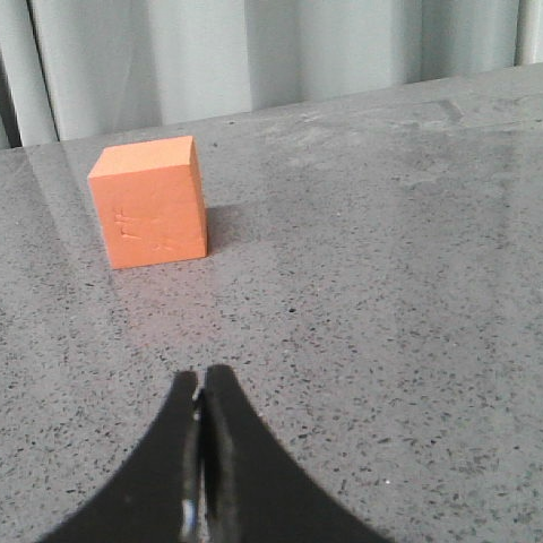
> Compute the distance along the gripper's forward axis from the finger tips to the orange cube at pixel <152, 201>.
216mm more.
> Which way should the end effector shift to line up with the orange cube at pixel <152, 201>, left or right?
I'd say left.
